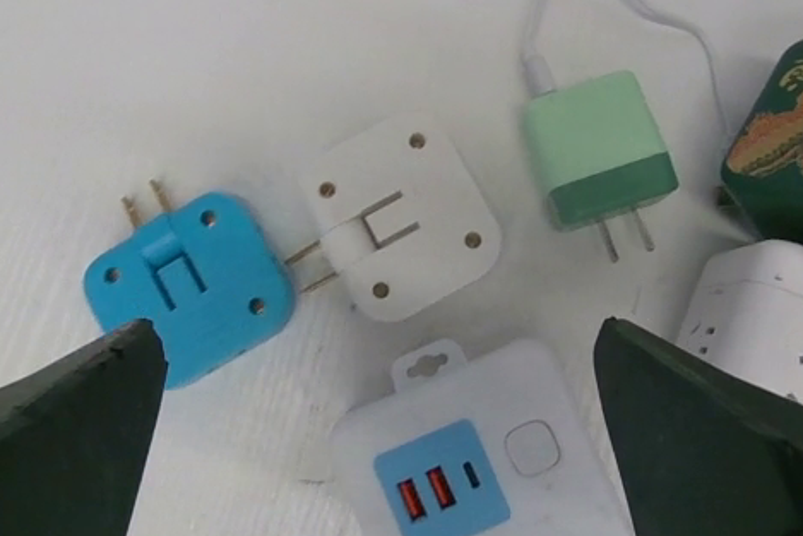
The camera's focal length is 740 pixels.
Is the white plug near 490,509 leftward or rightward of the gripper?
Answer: Right.
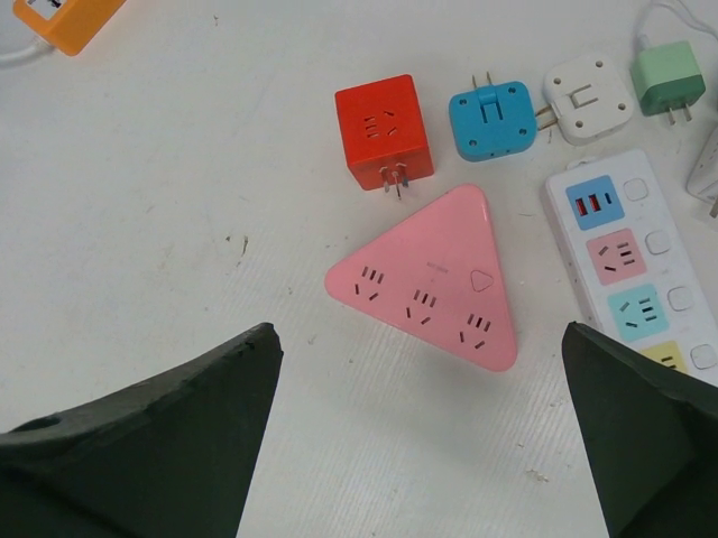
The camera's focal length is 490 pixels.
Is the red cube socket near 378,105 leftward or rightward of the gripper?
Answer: Left.
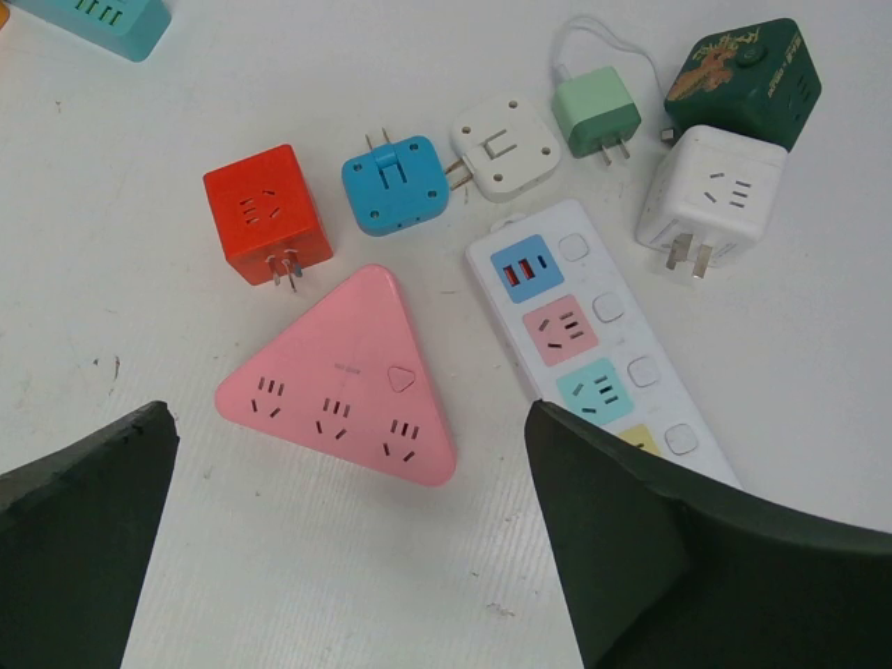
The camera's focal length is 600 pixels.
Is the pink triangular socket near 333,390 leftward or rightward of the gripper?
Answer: Left.
